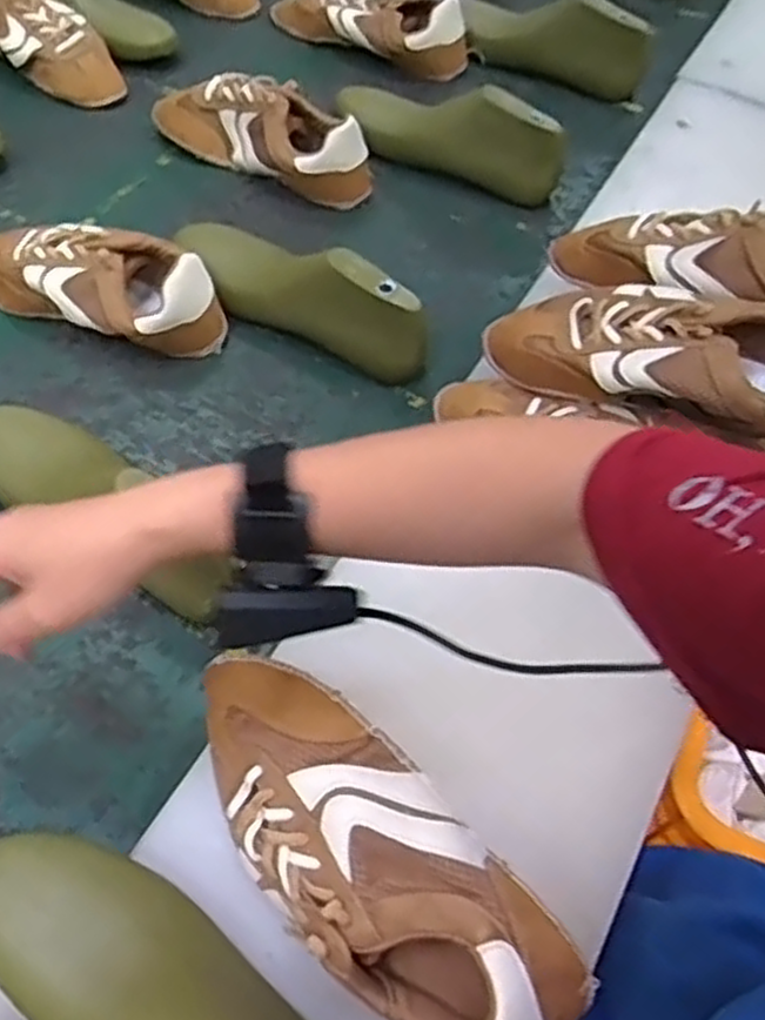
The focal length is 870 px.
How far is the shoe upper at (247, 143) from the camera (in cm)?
89.5
